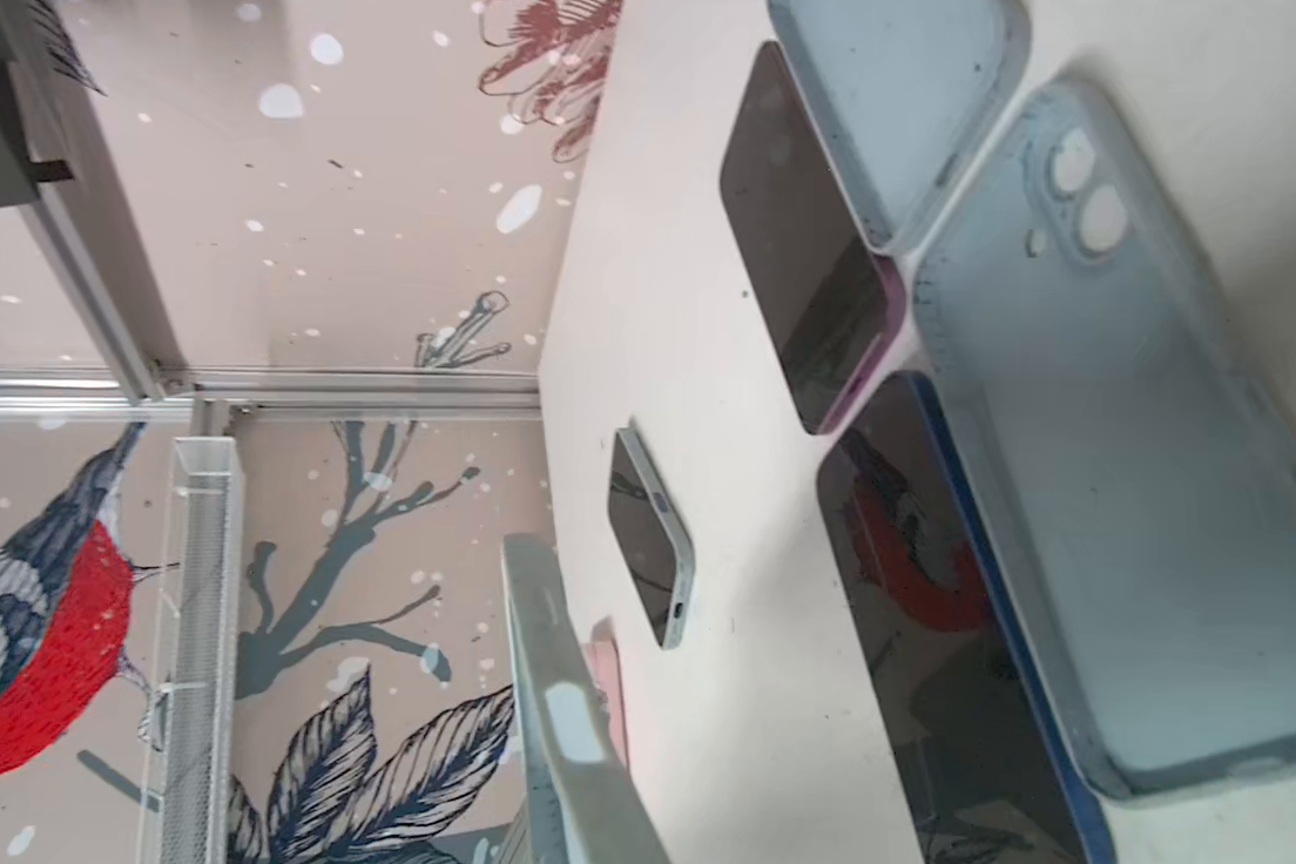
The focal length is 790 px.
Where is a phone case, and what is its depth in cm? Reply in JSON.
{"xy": [1226, 649], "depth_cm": 16.2}
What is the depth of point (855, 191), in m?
0.276
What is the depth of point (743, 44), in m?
0.370
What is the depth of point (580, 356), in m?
0.723
